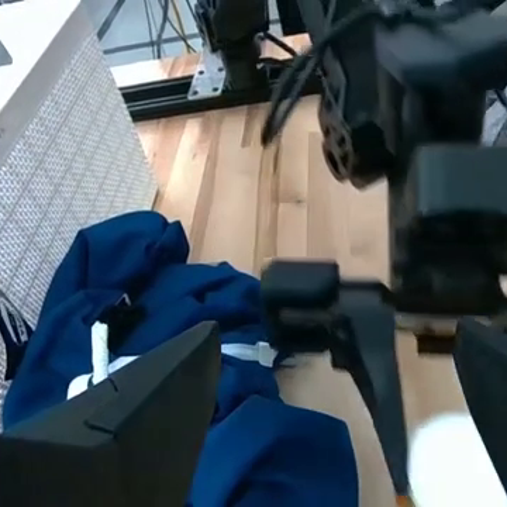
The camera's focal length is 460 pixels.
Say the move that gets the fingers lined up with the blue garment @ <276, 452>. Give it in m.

left by 0.021, then down by 0.110

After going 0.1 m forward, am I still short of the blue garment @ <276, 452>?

No.

